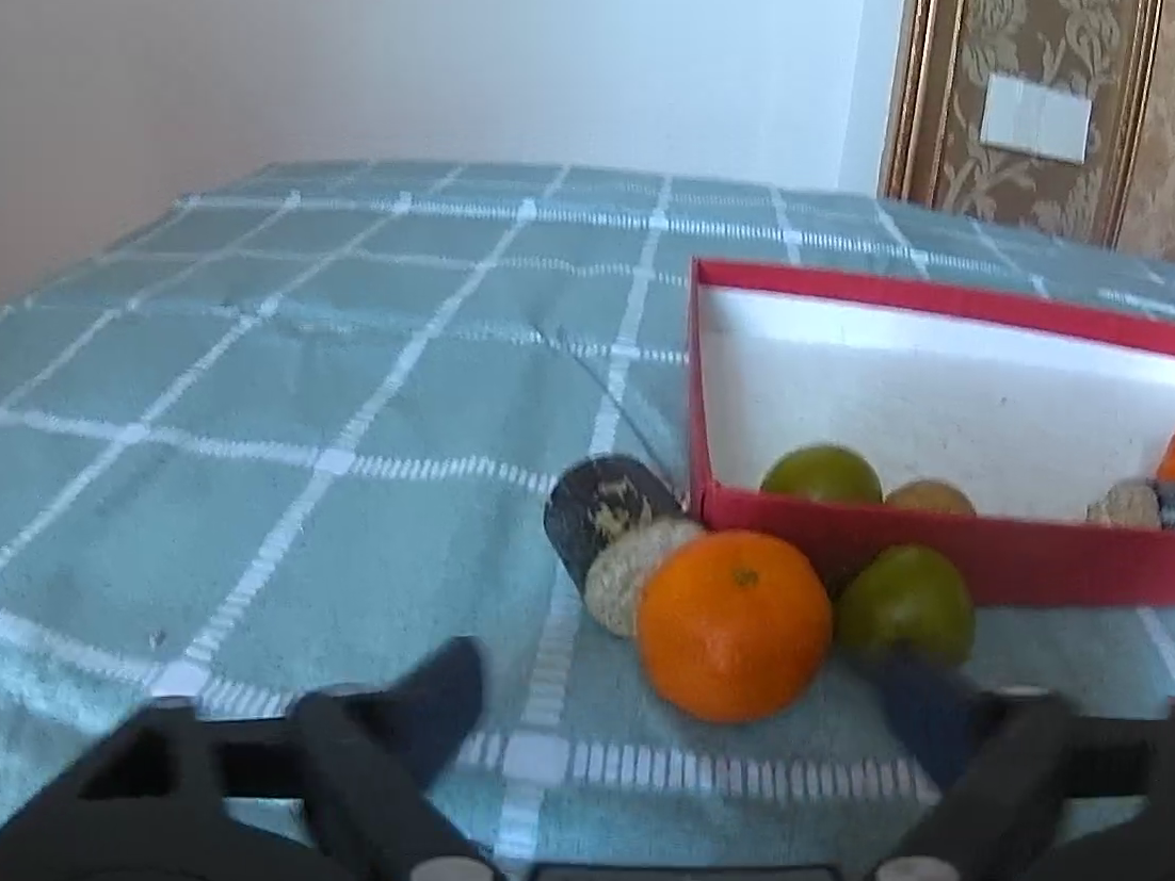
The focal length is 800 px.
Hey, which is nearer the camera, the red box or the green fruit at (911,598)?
green fruit
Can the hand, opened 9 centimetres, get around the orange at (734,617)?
Yes.
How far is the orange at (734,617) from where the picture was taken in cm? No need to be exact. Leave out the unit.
15
